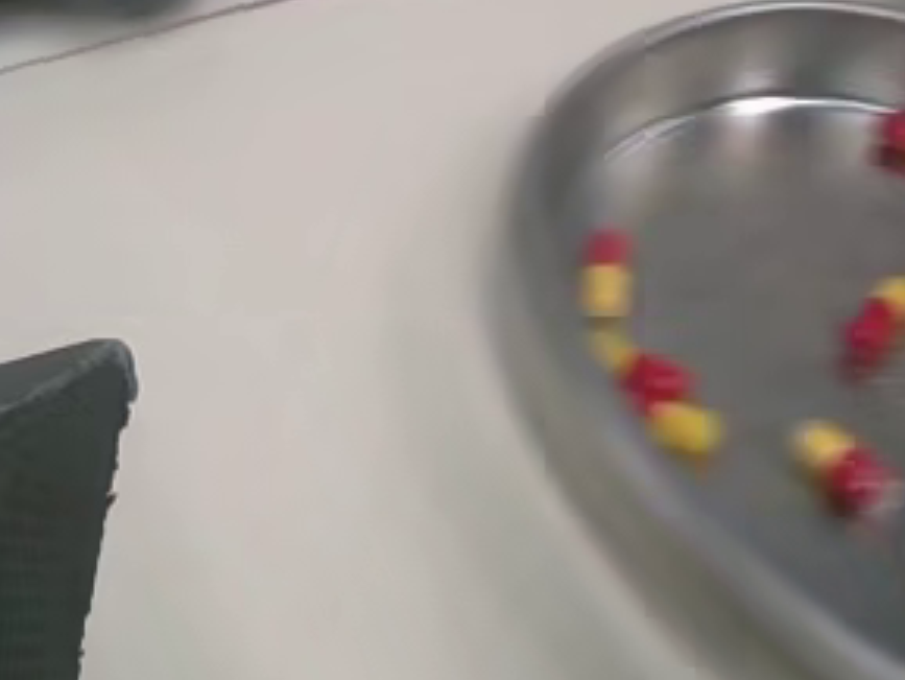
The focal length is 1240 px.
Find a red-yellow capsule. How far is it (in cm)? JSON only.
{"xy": [843, 471], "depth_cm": 19.0}
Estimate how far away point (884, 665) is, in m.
0.150
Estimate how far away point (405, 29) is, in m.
0.299
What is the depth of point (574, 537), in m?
0.185
